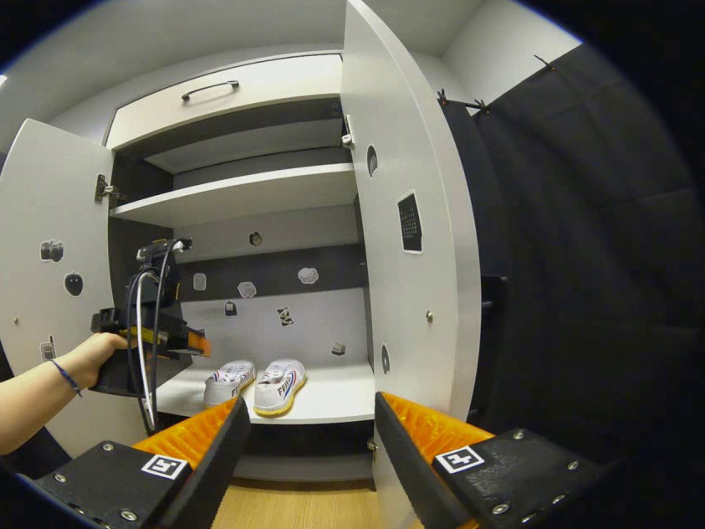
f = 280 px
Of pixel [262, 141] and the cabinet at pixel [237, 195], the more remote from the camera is pixel [262, 141].
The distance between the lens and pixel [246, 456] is 454 mm.
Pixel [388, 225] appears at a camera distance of 271 mm.
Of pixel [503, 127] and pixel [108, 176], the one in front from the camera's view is pixel [108, 176].
